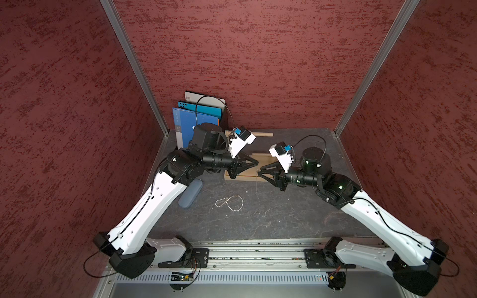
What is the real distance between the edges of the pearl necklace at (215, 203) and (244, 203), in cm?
14.5
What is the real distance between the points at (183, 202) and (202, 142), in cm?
55.7
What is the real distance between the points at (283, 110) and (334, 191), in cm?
75.0
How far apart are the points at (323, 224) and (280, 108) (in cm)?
68.8
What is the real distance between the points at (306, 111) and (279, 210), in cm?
63.6
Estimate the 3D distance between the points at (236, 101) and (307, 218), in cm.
74.4
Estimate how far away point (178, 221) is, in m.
0.86
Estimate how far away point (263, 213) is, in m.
0.88
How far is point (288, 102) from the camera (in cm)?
109.4
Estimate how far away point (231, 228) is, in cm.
83.6
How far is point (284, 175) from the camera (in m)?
0.56
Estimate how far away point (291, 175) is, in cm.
55.9
